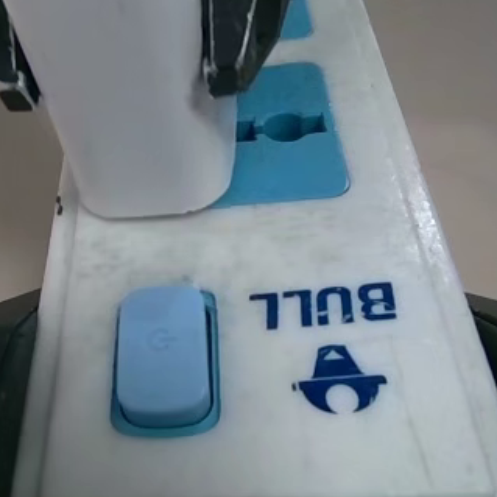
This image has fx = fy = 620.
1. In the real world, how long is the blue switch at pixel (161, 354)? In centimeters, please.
Roughly 1.9 centimeters
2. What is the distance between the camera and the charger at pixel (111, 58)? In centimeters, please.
Roughly 7.1 centimeters
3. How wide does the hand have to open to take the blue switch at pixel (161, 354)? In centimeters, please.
Roughly 1.3 centimeters
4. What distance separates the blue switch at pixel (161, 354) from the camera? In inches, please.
Roughly 2.9 inches
